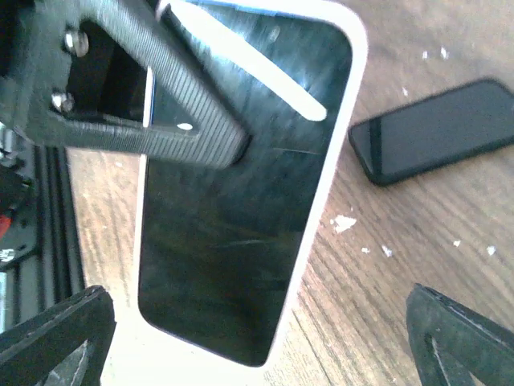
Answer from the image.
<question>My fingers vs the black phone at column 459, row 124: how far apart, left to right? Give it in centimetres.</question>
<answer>18.5 right</answer>
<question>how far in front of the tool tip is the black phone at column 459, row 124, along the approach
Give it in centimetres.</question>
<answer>21.8</answer>
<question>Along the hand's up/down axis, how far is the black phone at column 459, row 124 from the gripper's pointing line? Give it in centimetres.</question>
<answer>0.7 up</answer>
